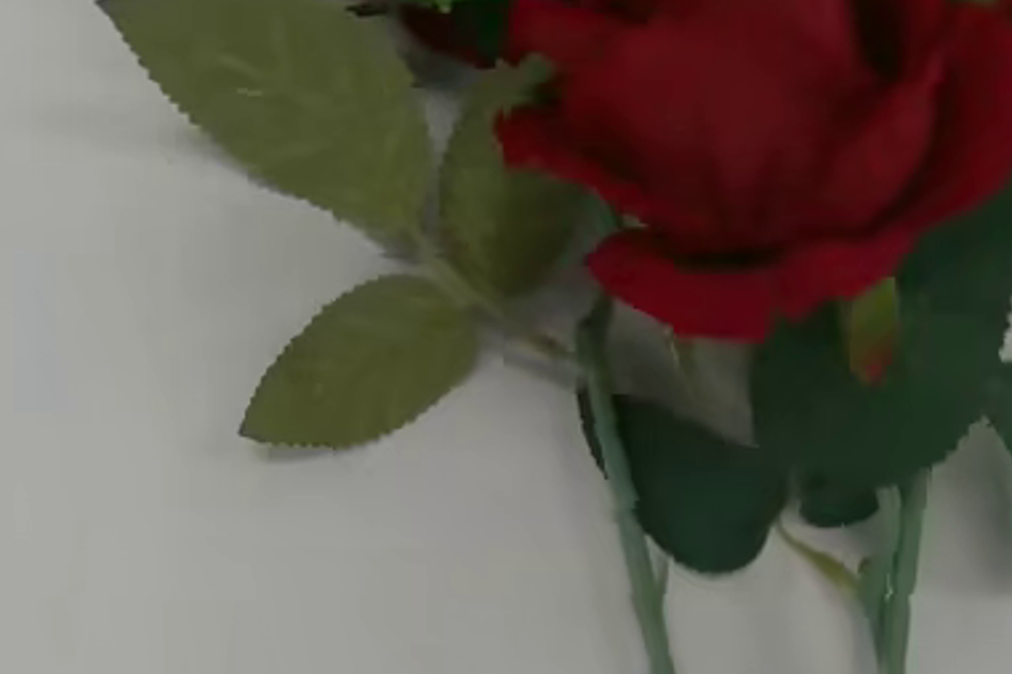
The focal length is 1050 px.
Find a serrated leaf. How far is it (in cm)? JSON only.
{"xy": [302, 94], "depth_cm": 21.5}
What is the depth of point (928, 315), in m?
0.196
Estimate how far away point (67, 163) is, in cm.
23.0
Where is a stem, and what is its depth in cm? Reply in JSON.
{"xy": [592, 344], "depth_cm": 23.4}
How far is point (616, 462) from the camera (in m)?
0.235
